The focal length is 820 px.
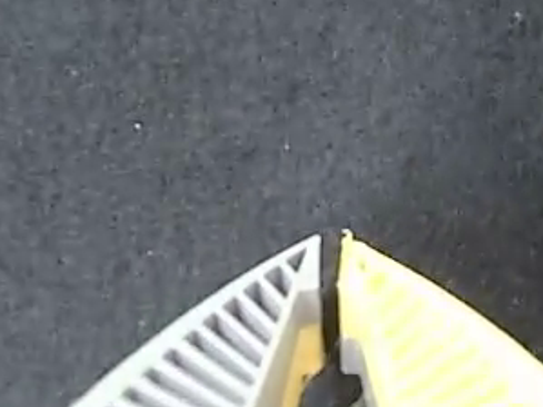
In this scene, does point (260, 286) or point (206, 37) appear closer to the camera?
point (260, 286)

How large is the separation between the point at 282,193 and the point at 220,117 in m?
0.016

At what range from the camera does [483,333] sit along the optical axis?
10.0cm

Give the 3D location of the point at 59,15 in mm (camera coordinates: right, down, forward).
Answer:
(-35, -31, 140)

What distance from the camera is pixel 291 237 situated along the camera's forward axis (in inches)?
5.22

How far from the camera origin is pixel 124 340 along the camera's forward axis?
138 millimetres

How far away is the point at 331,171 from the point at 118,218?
3.5cm

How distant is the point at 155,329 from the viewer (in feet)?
0.451

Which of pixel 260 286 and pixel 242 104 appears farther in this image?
pixel 242 104

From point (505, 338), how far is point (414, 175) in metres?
0.036

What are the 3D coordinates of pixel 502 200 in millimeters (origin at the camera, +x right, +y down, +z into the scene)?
(36, 0, 126)

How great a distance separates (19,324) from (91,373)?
0.047 feet

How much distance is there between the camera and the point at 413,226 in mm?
128

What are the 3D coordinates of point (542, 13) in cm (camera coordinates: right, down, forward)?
(4.2, -3.0, 12.4)

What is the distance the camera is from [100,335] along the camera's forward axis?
5.48 inches

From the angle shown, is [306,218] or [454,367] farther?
[306,218]

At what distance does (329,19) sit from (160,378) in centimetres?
6.3

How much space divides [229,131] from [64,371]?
1.83 inches

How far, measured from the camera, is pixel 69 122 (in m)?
0.140

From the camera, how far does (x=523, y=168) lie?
12.5 centimetres

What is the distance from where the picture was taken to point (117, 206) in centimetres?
13.8
